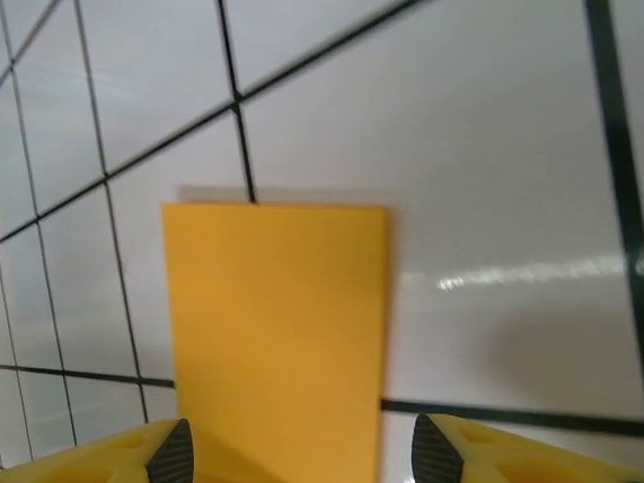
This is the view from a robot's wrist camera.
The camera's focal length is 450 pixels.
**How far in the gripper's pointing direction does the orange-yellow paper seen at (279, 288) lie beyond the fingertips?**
5.8 centimeters

